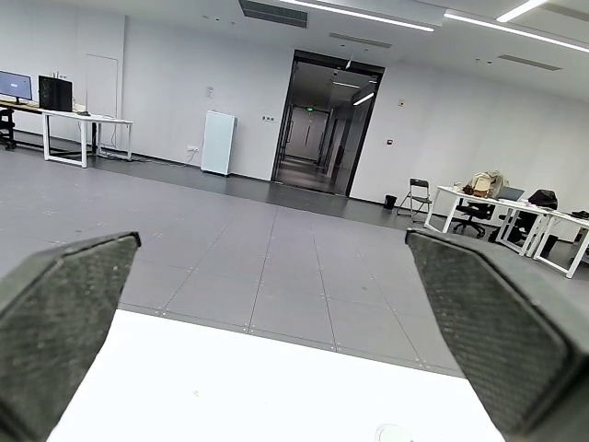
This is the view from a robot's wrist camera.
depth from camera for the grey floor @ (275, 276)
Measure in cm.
Approximately 192.0 cm
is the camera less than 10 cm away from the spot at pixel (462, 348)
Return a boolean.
True
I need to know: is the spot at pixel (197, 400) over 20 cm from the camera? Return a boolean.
True
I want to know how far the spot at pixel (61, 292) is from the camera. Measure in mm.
Approximately 73 mm
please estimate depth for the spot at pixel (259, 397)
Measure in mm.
Approximately 328 mm
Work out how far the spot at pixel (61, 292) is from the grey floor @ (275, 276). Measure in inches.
Approximately 73.8 in
